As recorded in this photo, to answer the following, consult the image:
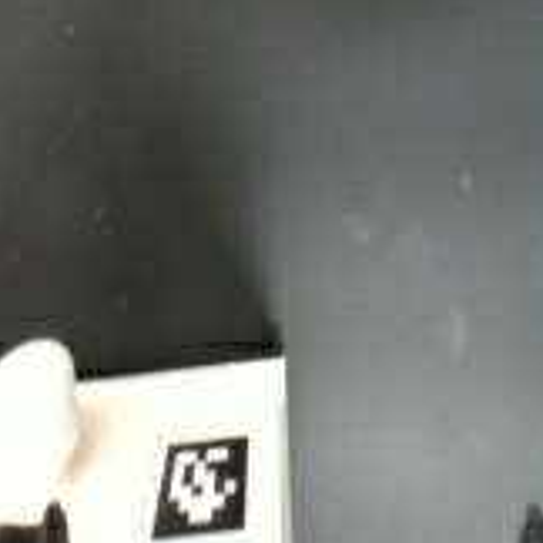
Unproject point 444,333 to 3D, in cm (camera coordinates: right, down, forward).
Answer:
(4.8, 1.0, 14.7)

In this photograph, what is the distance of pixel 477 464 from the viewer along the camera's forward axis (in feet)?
0.507

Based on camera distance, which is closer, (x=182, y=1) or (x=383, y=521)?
(x=182, y=1)

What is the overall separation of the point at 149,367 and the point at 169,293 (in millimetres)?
14

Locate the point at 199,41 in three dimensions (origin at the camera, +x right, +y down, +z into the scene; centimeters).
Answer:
(-1.8, -3.2, 13.1)

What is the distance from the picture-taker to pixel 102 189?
0.455 ft

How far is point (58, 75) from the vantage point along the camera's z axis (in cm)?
13.3

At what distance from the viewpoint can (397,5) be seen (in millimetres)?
130

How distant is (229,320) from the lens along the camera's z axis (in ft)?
0.478

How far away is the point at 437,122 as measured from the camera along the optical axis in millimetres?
135

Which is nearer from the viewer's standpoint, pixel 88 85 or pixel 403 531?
pixel 88 85

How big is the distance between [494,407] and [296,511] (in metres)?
0.059

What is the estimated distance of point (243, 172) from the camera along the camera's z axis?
138 mm

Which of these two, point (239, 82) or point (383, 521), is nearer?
point (239, 82)

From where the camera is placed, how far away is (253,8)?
130mm

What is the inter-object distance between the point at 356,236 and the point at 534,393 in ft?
0.189

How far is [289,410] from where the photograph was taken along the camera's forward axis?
0.151 m

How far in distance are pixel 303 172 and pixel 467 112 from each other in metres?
0.042

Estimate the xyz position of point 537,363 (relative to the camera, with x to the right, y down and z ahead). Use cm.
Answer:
(7.4, 1.4, 14.8)

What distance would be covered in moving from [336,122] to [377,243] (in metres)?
0.022

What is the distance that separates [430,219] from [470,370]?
1.12 inches
